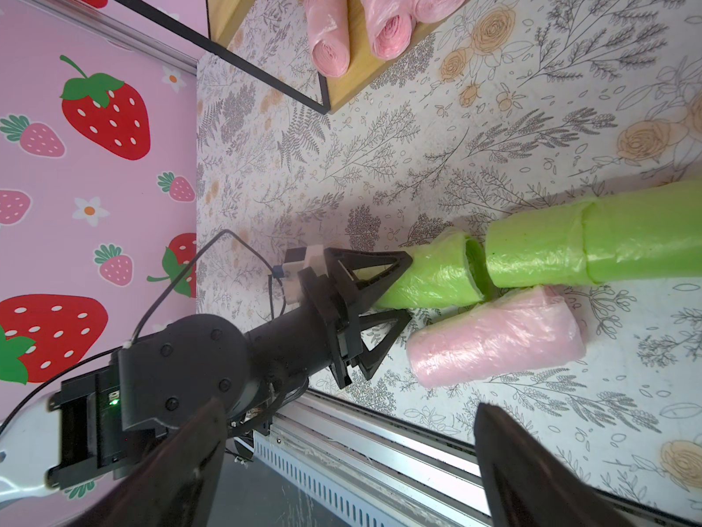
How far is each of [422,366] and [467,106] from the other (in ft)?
0.80

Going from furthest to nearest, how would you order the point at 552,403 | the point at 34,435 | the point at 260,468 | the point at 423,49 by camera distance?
the point at 260,468 → the point at 423,49 → the point at 552,403 → the point at 34,435

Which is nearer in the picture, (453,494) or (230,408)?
(230,408)

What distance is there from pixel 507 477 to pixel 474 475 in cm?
25.9

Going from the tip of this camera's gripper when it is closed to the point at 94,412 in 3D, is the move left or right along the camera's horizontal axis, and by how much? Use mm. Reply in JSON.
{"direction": "left", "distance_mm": 157}

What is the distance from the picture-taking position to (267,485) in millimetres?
506

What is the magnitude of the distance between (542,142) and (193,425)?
0.994 feet

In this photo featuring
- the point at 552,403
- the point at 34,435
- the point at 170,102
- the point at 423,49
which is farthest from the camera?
the point at 170,102

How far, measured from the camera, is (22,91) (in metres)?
0.58

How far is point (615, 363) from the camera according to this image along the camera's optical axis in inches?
8.72

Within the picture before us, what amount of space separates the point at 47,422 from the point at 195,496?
16.9 cm

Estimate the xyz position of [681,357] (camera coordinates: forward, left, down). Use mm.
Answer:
(200, -219, 58)

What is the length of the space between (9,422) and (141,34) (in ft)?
2.90

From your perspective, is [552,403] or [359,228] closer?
[552,403]

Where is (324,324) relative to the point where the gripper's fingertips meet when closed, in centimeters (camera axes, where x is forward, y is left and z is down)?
(14.4, 2.1, -0.3)

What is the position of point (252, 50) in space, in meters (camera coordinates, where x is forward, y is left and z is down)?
(0.584, 0.199, -0.400)

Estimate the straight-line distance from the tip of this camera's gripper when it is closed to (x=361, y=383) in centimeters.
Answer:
29.8

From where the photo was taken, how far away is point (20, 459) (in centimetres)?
17.1

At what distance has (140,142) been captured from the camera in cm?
72.7

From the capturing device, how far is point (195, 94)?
83.5 centimetres

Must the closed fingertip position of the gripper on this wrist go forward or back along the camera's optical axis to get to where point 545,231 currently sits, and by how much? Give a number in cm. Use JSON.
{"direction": "forward", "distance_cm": 11.6}

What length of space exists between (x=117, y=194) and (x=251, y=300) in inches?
17.42

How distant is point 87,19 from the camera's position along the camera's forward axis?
2.120 ft

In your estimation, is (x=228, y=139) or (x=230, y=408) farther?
(x=228, y=139)

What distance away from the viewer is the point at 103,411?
0.601ft

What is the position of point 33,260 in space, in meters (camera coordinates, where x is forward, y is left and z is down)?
(0.579, 0.639, -0.006)

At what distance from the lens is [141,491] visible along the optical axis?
62mm
